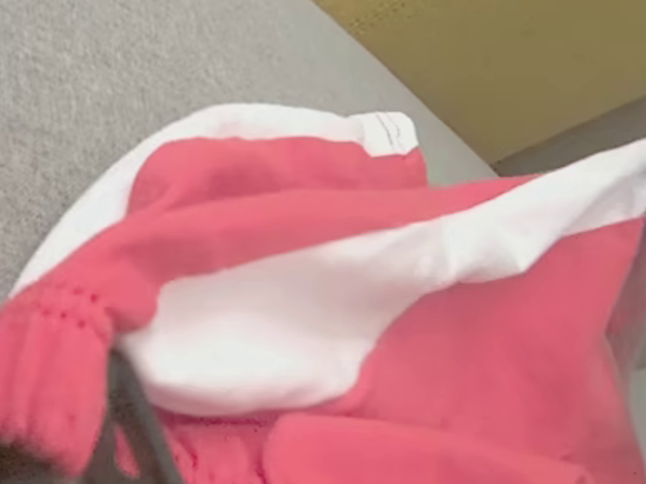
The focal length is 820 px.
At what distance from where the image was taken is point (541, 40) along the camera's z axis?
71.2 centimetres

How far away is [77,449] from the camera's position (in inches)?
3.00

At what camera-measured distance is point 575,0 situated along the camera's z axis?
26.80 inches

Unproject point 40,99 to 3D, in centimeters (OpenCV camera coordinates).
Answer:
(-6.2, -3.3, 17.7)

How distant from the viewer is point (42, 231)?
0.160m

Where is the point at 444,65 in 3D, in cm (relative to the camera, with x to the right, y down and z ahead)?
(8.9, -13.7, 70.9)

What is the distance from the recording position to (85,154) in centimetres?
18.3

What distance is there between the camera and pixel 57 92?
0.184 meters

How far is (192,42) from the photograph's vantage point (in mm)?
261

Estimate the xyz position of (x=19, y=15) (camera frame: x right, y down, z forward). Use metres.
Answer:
(-0.069, -0.054, 0.184)

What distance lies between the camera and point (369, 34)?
0.675 m

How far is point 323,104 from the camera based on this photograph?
0.339 m
